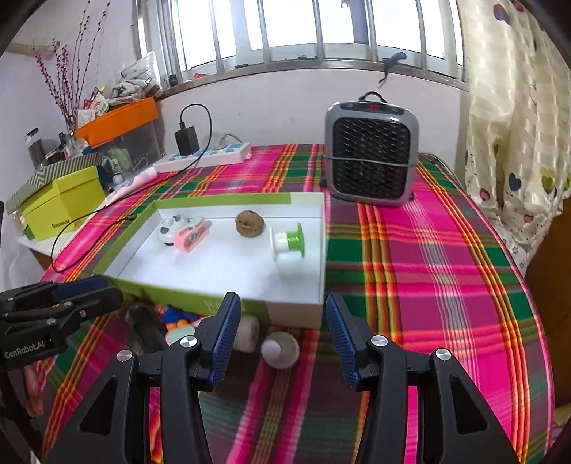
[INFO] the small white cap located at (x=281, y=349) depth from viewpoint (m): 0.124
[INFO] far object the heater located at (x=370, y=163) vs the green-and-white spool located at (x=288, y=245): heater
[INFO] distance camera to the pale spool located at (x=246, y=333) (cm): 13.8
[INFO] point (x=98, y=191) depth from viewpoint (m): 0.420
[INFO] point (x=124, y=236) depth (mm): 230
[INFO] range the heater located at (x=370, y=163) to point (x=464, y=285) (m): 0.172
